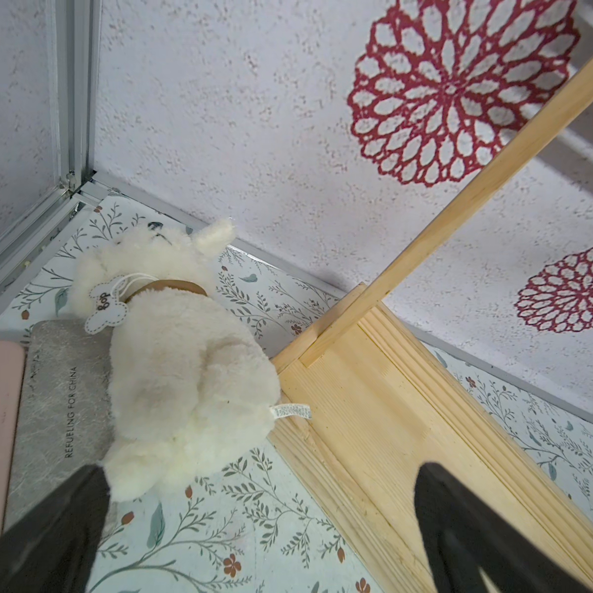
Question: For a narrow frame that holds only half the photo, right or left, which half should go in so the green leaf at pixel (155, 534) is included?
Answer: Left.

Question: To slide the plush toy toward the centre of the photo, which side of it should you push on, left or right?
Answer: Left.

Question: If the robot grabbed at the view's centre and missed the plush toy, which way should the next attempt move, left or right?
Answer: Left.

